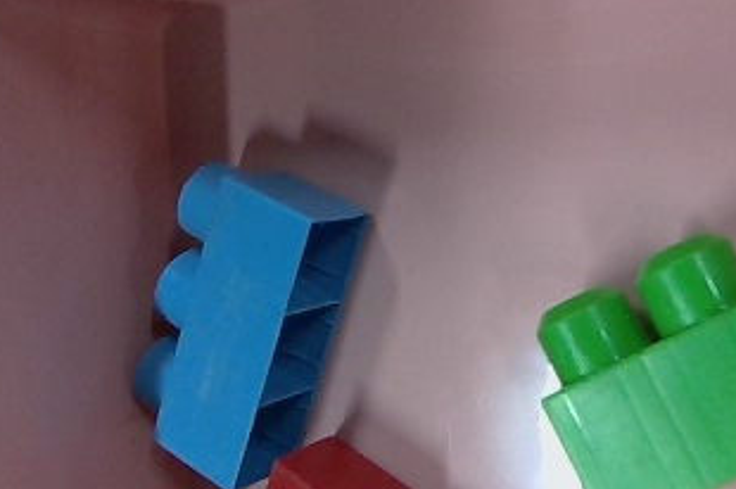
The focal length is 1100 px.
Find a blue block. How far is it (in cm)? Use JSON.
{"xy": [250, 297], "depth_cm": 34.1}
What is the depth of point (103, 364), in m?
0.37
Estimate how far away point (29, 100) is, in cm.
35.1
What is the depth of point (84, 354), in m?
0.36
